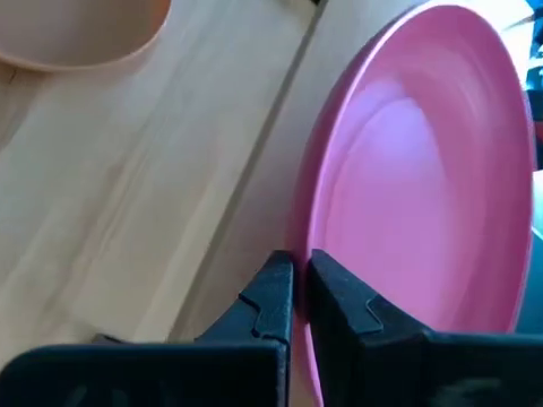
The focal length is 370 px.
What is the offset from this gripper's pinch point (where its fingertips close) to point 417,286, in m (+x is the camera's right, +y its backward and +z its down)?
(0.060, -0.064, 0.020)

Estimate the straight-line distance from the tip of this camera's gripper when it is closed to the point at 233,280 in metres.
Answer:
0.209

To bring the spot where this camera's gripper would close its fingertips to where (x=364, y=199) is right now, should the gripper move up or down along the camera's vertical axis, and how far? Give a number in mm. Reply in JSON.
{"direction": "up", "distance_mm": 20}

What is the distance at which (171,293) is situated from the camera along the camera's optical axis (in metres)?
0.280

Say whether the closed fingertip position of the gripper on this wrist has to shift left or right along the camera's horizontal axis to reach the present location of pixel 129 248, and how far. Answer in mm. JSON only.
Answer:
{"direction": "left", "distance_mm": 113}

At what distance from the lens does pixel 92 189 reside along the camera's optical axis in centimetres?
26.0

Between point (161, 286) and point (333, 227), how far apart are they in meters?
0.184

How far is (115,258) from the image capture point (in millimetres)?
262

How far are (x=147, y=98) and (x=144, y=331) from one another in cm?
18.0

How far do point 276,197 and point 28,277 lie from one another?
0.204 m

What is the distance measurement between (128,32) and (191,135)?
92mm

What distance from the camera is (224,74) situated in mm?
334

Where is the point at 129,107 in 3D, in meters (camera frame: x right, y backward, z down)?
(-0.111, -0.283, -0.074)

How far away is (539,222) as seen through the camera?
2440 millimetres

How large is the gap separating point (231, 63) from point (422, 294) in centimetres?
26.2

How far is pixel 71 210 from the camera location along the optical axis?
0.825ft

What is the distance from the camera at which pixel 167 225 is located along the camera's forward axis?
0.286 meters

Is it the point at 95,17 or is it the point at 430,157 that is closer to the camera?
the point at 430,157

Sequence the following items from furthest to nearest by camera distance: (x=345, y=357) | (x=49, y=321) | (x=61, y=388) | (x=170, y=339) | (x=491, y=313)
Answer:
(x=170, y=339) → (x=49, y=321) → (x=491, y=313) → (x=345, y=357) → (x=61, y=388)

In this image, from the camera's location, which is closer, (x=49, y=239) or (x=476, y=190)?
(x=476, y=190)

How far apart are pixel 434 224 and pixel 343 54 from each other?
0.304m

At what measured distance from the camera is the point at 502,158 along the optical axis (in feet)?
0.637

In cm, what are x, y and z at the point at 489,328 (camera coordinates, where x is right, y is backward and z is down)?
(11.1, -18.8, 6.4)

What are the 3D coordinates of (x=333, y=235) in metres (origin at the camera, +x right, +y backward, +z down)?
(0.023, -0.138, 0.012)

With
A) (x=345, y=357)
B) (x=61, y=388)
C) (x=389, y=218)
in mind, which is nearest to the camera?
(x=61, y=388)

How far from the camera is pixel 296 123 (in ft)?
1.217

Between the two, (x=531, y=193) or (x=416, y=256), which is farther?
(x=531, y=193)
